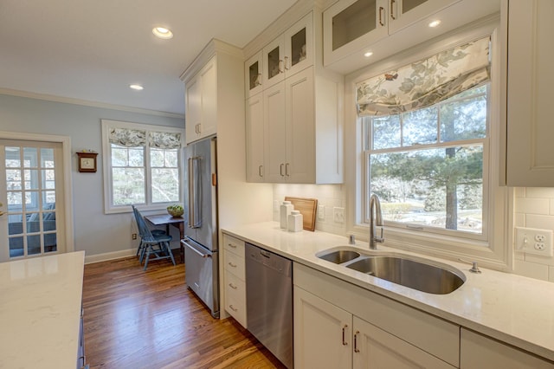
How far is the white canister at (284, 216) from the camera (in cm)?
231.2
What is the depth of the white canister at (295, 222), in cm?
220.1
